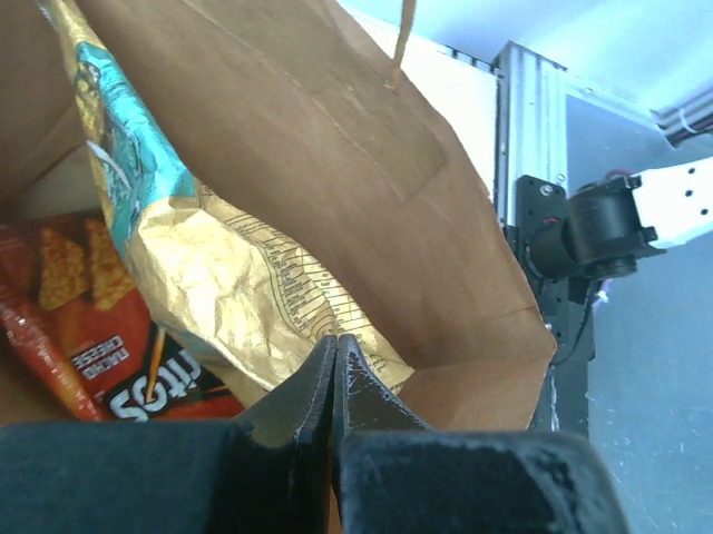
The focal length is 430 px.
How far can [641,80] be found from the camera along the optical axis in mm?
612

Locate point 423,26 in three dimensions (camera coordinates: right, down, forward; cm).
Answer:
(8.1, -32.2, 56.4)

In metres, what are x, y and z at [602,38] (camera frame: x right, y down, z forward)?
(0.314, -0.304, 0.559)

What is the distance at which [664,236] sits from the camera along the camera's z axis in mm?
358

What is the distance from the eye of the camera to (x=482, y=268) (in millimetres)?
201

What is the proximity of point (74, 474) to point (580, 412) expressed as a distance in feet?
1.773

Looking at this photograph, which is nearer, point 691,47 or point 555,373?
point 555,373

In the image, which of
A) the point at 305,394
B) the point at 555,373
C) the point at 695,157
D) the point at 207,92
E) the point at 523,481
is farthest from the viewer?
the point at 695,157

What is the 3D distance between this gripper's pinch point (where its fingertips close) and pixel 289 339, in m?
0.043

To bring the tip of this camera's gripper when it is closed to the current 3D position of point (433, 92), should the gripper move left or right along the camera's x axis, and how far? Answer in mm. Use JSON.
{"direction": "right", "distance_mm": 96}

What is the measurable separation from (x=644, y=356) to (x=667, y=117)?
0.382 metres

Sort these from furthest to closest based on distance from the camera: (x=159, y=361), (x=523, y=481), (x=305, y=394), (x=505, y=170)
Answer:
(x=505, y=170) → (x=159, y=361) → (x=305, y=394) → (x=523, y=481)

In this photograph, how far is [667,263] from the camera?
1.937 ft

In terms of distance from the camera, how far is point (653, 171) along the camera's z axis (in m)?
0.364

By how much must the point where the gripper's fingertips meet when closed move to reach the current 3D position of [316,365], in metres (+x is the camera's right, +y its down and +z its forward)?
(-0.003, -0.001, -0.038)

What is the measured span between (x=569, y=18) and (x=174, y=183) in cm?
57.2

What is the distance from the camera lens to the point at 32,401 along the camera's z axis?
0.761ft

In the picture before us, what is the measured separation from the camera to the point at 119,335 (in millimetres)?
275

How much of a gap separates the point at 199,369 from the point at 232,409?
38 mm

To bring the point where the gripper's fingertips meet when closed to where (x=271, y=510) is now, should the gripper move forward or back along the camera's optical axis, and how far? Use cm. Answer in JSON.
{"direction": "back", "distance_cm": 9.9}

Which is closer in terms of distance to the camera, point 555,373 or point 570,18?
point 555,373

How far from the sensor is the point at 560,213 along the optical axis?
0.535 m

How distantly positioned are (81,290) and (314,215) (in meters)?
0.155

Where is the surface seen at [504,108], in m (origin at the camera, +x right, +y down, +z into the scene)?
(0.187, -0.214, 0.568)

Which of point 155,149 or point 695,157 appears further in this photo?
point 695,157

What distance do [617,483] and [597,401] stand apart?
89 millimetres

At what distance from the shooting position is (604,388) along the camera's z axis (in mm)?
500
